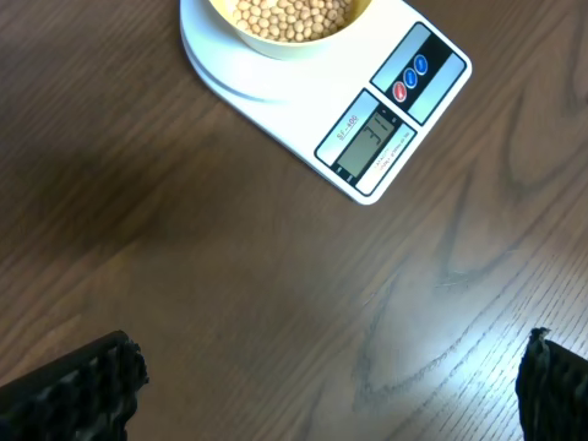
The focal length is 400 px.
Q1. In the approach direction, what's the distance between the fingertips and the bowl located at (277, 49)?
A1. approx. 0.213 m

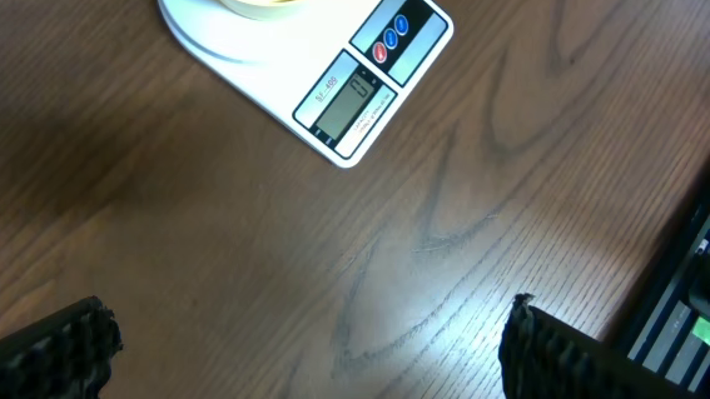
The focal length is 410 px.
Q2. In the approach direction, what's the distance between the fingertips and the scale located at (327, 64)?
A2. approx. 0.245 m

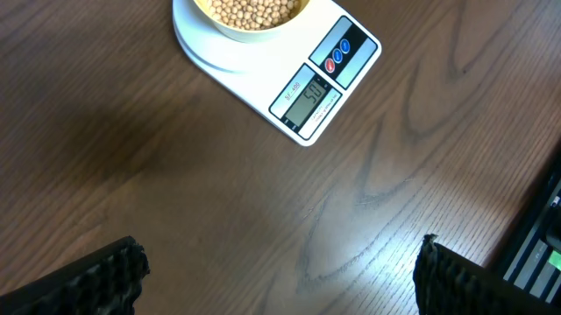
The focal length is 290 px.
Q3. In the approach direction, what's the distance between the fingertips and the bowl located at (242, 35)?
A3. approx. 0.213 m

